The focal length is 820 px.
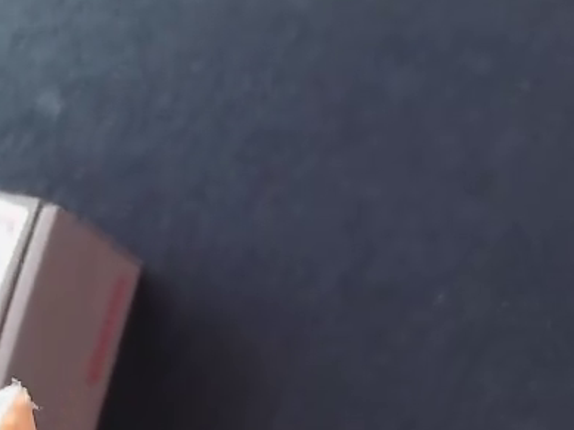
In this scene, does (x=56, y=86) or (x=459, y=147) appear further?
(x=56, y=86)

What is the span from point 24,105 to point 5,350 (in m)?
0.175

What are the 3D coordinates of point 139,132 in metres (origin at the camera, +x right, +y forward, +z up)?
(-0.068, 0.367, 0.039)

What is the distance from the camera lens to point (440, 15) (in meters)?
0.362

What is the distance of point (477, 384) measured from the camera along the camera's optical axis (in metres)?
0.305

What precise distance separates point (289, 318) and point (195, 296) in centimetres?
4.1

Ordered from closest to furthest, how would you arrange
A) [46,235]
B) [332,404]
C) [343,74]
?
[46,235] < [332,404] < [343,74]

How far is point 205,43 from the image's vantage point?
0.377 meters

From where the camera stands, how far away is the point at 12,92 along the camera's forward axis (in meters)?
0.389

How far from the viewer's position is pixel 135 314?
0.339m

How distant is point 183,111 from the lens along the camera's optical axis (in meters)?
0.367

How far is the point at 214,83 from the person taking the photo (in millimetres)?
369

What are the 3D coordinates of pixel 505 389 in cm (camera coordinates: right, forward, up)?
(8.5, 30.3, -6.7)

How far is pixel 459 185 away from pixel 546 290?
0.057m

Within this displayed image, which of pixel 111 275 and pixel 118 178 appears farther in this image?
pixel 118 178

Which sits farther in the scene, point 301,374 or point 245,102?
point 245,102

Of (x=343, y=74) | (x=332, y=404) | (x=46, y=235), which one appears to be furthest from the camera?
(x=343, y=74)

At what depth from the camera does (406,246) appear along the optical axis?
0.328 m

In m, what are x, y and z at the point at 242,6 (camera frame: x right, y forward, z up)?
(-0.022, 0.381, 0.101)

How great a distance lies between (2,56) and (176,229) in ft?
0.488

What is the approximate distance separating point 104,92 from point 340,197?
0.128 m

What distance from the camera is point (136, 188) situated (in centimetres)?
35.8

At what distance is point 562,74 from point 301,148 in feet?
0.401
